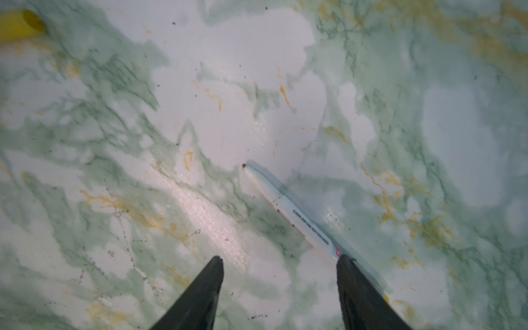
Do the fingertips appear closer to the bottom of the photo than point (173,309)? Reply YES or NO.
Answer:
NO
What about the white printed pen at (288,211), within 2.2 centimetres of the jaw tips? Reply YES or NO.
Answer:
NO
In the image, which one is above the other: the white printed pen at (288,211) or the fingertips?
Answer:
the white printed pen at (288,211)
